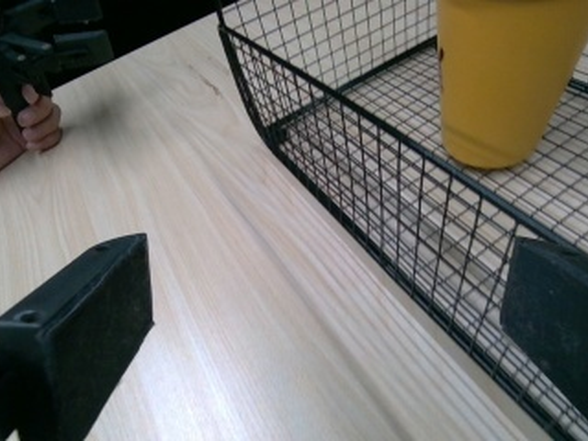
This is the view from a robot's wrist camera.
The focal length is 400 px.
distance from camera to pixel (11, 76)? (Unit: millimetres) Roughly 341 millimetres.
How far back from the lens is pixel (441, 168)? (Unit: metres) Close to 0.137 metres.
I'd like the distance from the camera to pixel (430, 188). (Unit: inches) The depth is 10.5 inches.
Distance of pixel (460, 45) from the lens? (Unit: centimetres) 20.1 centimetres, roughly.
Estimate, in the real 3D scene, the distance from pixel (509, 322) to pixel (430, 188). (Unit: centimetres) Best guess: 19.0 centimetres.
